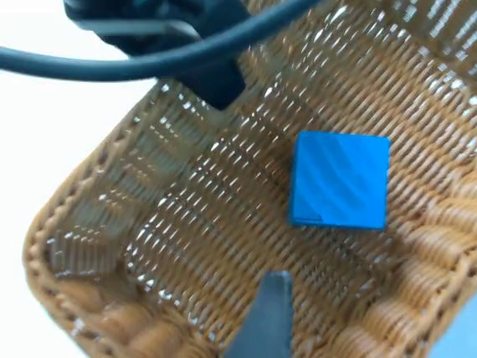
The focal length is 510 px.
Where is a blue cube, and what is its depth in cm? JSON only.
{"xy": [339, 169], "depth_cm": 30.3}
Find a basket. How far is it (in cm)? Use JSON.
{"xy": [149, 252], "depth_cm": 36.2}
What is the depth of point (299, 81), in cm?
39.1
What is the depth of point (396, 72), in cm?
39.9
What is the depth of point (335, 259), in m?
0.368
